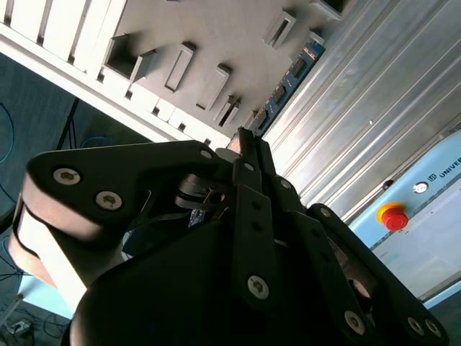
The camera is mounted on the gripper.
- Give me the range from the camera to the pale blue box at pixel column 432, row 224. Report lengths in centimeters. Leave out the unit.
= 38.8
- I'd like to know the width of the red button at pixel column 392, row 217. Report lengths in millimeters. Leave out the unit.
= 35
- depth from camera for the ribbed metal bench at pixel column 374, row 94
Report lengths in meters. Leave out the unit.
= 0.340
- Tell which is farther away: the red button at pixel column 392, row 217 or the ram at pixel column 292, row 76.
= red button
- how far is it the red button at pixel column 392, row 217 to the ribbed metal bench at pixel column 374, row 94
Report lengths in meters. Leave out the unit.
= 0.154
